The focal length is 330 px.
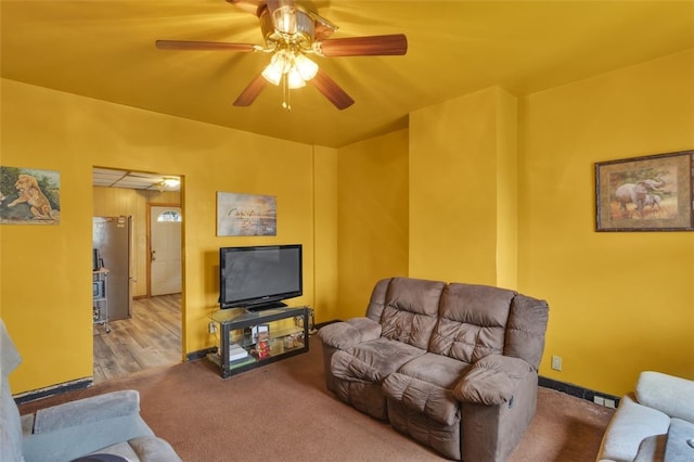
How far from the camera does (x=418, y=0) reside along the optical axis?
5.80ft

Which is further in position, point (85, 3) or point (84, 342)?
point (84, 342)

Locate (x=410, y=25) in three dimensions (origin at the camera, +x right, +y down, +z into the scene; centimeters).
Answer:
(38, -123, 198)

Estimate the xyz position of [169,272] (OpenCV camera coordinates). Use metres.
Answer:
(-3.96, 0.93, 7.40)

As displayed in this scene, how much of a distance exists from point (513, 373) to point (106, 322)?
5.43 m

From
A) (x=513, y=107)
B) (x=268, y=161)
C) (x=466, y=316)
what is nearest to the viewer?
(x=466, y=316)

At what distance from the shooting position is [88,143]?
3.07 meters

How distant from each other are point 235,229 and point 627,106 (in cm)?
390

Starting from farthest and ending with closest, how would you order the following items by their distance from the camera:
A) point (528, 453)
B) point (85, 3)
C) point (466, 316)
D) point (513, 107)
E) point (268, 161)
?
1. point (268, 161)
2. point (513, 107)
3. point (466, 316)
4. point (528, 453)
5. point (85, 3)

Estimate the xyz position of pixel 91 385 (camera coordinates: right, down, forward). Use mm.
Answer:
(-2353, 1424, 3055)

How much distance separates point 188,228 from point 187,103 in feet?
4.27

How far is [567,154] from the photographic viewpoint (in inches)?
112

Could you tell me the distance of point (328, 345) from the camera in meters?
2.81

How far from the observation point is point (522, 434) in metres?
2.24

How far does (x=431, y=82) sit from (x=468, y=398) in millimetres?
2363

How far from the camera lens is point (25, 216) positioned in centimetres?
276

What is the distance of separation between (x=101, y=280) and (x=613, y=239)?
20.5 feet

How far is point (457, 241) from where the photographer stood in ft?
10.4

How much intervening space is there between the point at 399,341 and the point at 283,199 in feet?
8.05

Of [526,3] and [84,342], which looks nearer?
[526,3]

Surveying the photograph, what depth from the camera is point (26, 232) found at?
9.10ft

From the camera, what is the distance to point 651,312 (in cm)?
246

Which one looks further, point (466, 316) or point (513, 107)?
point (513, 107)
